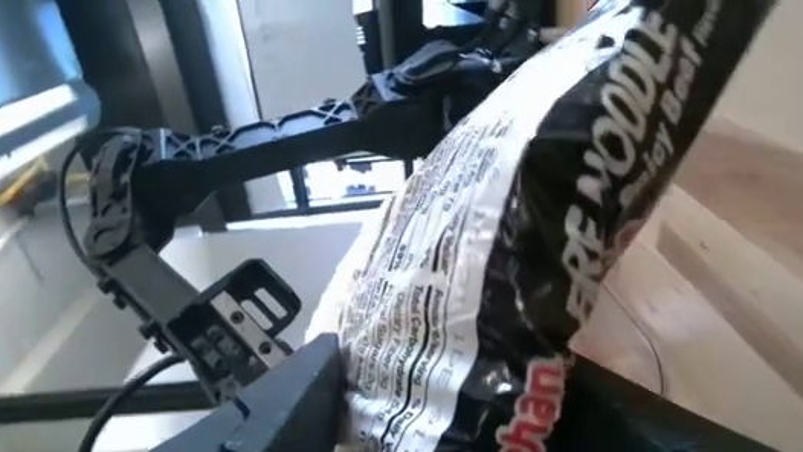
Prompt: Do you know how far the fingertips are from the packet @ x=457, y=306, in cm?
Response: 3.3

